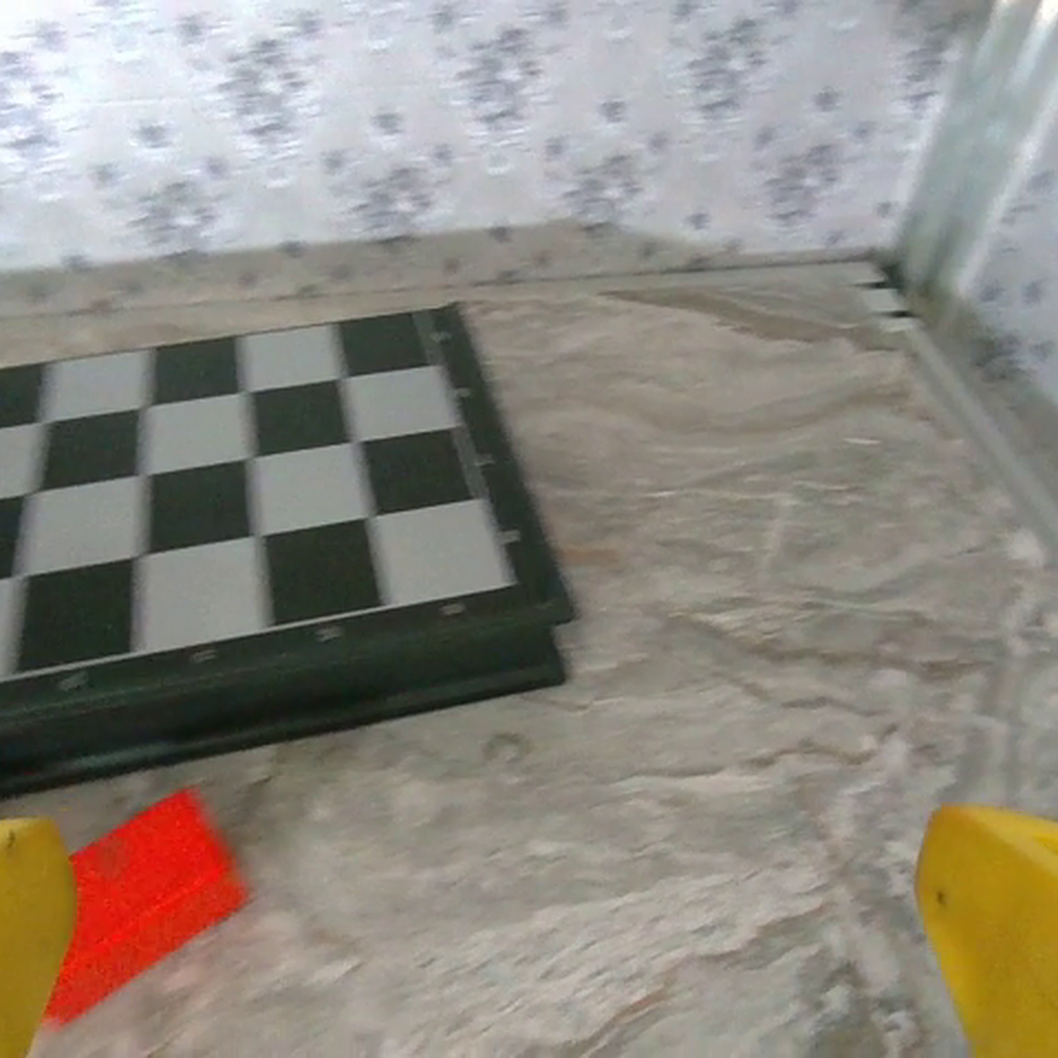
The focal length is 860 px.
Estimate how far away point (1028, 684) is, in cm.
30.8
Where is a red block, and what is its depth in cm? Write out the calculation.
Position in the image: (157, 880)
Edges: (83, 851), (156, 959)
Apparent size = sqrt((156 - 83)^2 + (959 - 851)^2) = 130 px
True size ≈ 3.7 cm
Depth = focal length * true size / apparent size = 860 * 3.7 / 130 = 24.5 cm
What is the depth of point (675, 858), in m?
0.27
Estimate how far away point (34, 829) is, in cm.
8.9
